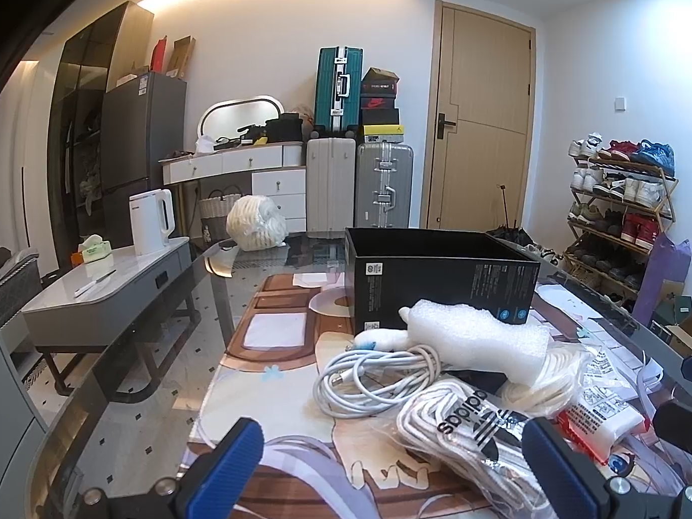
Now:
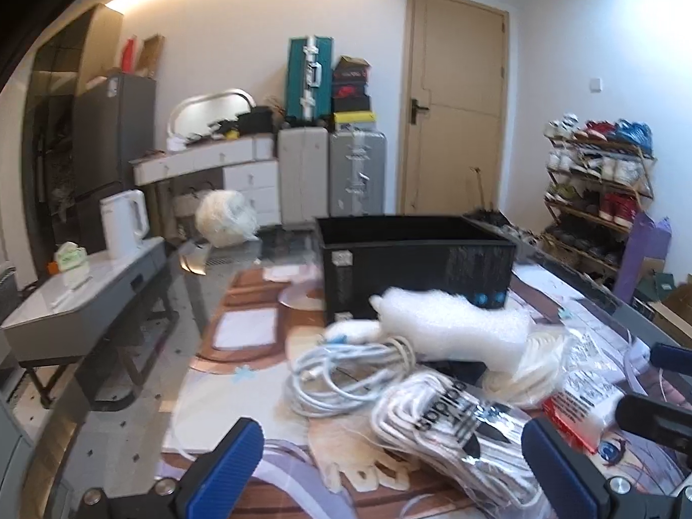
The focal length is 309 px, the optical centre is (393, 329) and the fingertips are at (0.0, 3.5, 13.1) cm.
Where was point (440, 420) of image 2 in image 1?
[461, 425]
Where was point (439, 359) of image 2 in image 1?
[463, 369]
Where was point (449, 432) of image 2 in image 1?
[470, 436]
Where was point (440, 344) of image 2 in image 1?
[465, 355]
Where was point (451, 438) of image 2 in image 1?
[471, 442]
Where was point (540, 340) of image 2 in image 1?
[558, 356]
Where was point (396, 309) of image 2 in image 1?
[424, 320]
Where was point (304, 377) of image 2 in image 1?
[334, 379]
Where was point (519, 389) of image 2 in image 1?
[536, 400]
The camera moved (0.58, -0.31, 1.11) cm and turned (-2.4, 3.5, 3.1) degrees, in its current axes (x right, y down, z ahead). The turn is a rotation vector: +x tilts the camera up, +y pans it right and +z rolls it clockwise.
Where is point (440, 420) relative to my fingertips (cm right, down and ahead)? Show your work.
Same point in image 1: (461, 425)
Lens distortion: too large to triangulate
Estimated depth ≈ 14.5 cm
Right of the camera ≈ 2.3 cm
Down from the camera ≈ 4.4 cm
Offset = (right, down, depth) − fingertips = (2.3, 4.4, 14.5) − (0.0, 3.5, 13.1) = (2.3, 0.9, 1.4) cm
Between the fingers? maybe
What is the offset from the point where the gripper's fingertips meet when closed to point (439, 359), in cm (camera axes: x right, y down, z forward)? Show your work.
Same point in image 1: (463, 369)
Lens distortion: small
Corrected for the turn = (463, 369) rotated by (2.4, -3.5, -3.1) degrees = (445, 352)
Disparity in y = 352 − 359 = -7 px, too small to triangulate
Estimated depth ≈ 17.7 cm
Right of the camera = (x − centre x) × depth / focal length = (439 − 393) × 17.7 / 309 = 2.6 cm
Down from the camera = (y − centre y) × depth / focal length = (359 − 329) × 17.7 / 309 = 1.7 cm
Offset = (right, down, depth) − fingertips = (2.6, 1.7, 17.7) − (0.0, 3.5, 13.1) = (2.6, -1.8, 4.6) cm
Between the fingers? no
